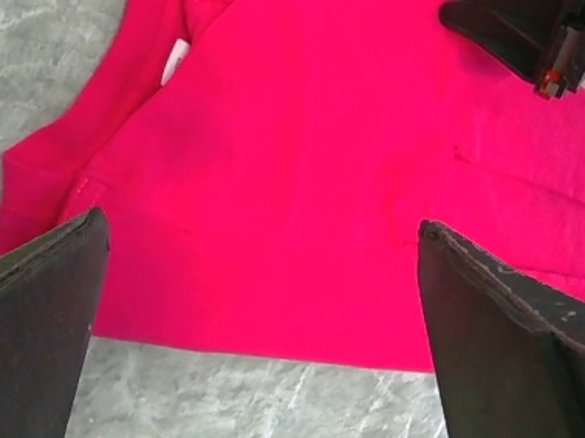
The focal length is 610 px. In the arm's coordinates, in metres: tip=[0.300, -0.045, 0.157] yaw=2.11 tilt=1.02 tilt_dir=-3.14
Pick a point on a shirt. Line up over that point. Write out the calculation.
Shirt: at (335, 140)
Spot straight below the gripper: (67, 183)
Offset right in the image ≈ 0.154 m
Offset up in the image ≈ 0.016 m
Image right, in the arm's axes = (cos(yaw), sin(yaw)) = (cos(2.11), sin(2.11)) = (-0.513, 0.858)
Image up, in the arm's axes = (-sin(yaw), cos(yaw)) = (-0.858, -0.513)
Move = offset right × image right + offset up × image up = 0.154 × (-0.513, 0.858) + 0.016 × (-0.858, -0.513) = (-0.093, 0.124) m
New position = tip + move = (0.300, -0.045) + (-0.093, 0.124) = (0.207, 0.079) m
Length of the move = √((-0.093)² + 0.124²) = 0.155 m
Lined up already (within 0.02 m)? 0.155 ≥ 0.02, so no
